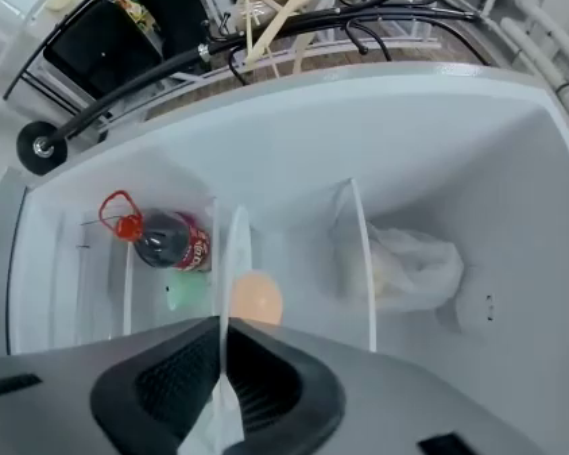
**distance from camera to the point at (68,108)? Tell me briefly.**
60.1 cm, roughly.

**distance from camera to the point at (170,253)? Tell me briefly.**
29.5 cm, roughly.

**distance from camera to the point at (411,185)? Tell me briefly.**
32.4 cm, roughly.

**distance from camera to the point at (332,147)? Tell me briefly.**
21.5 cm, roughly.

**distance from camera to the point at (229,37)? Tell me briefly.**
41.8 cm, roughly.

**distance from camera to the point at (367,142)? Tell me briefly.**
21.0 cm, roughly.

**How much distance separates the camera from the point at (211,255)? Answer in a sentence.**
The depth is 37.6 cm.

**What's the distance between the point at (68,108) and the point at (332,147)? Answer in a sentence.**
I'd say 136.4 cm.

